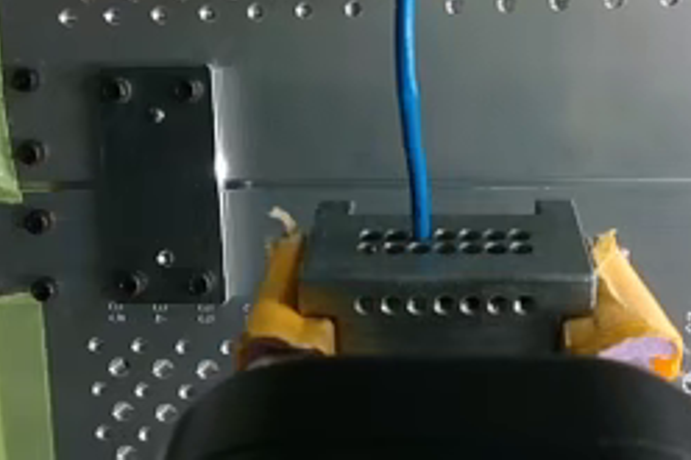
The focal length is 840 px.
Input: how long is the metal block located at <157, 124> actually, not in the image
Output: The longest measurement of the metal block located at <157, 124> is around 9.5 centimetres.
Input: Along the viewing direction, how far away is the metal block located at <157, 124>?
Output: The range from the camera to the metal block located at <157, 124> is 34.1 centimetres.
